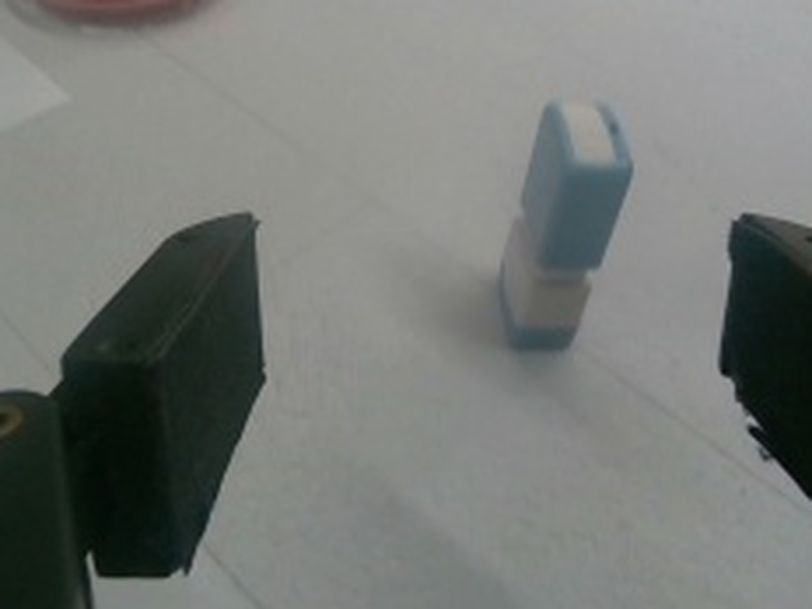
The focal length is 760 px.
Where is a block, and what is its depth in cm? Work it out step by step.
Location: (579, 176)
Edges: (556, 267), (596, 107)
Apparent span = √((596 - 556)² + (267 - 107)²) = 165 px
Actual span ≈ 3.5 cm
Depth = focal length · actual span / apparent span = 760 · 3.5 / 165 = 16.1 cm
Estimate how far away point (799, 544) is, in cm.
16.4
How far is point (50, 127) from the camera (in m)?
0.229
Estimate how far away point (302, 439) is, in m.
0.169
